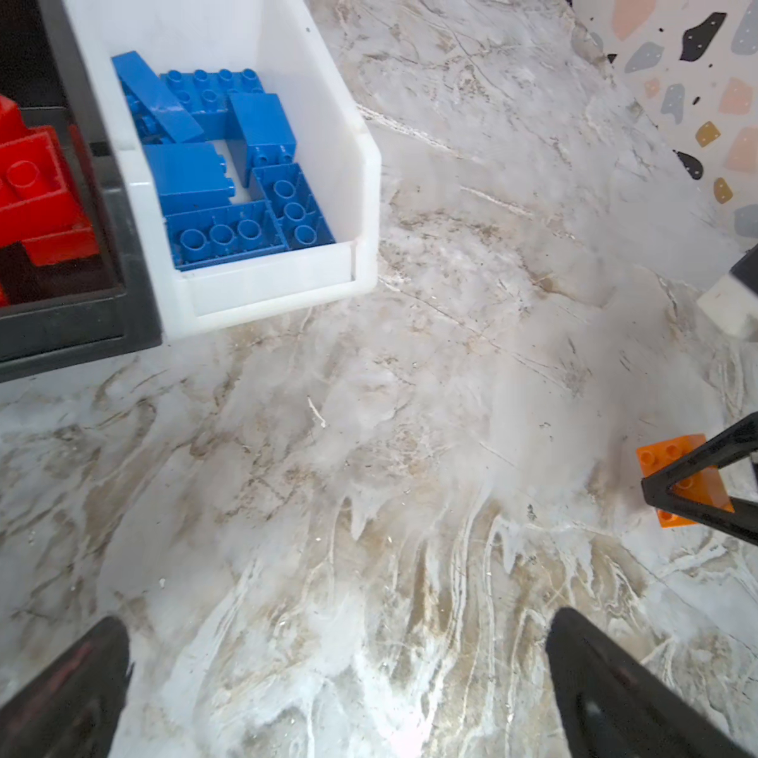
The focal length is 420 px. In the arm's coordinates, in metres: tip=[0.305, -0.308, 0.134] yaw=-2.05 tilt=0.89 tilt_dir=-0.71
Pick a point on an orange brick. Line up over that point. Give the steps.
Orange brick: pixel (700, 487)
Where the gripper would land: (260, 615)
Error right in the image ≈ 0.254 m
Error up in the image ≈ 0.062 m
Image right, in the arm's axes = (cos(yaw), sin(yaw)) = (cos(-2.05), sin(-2.05)) = (-0.461, -0.887)
Image up, in the arm's axes = (-sin(yaw), cos(yaw)) = (0.887, -0.461)
Move = error right × image right + error up × image up = 0.254 × (-0.461, -0.887) + 0.062 × (0.887, -0.461) = (-0.062, -0.254) m
New position = tip + move = (0.305, -0.308) + (-0.062, -0.254) = (0.243, -0.562) m
Distance to move = √((-0.062)² + (-0.254)²) = 0.261 m
Lined up already (within 0.02 m)? 0.261 ≥ 0.02, so no
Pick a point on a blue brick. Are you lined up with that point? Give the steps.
Blue brick: pixel (194, 185)
Where the gripper would land: (260, 615)
Error right in the image ≈ -0.053 m
Error up in the image ≈ 0.198 m
Image right, in the arm's axes = (cos(yaw), sin(yaw)) = (cos(-2.05), sin(-2.05)) = (-0.461, -0.887)
Image up, in the arm's axes = (-sin(yaw), cos(yaw)) = (0.887, -0.461)
Move = error right × image right + error up × image up = -0.053 × (-0.461, -0.887) + 0.198 × (0.887, -0.461) = (0.200, -0.044) m
New position = tip + move = (0.305, -0.308) + (0.200, -0.044) = (0.505, -0.352) m
Distance to move = √(0.200² + (-0.044)²) = 0.205 m
Lined up (within 0.02 m)? 0.205 ≥ 0.02, so no
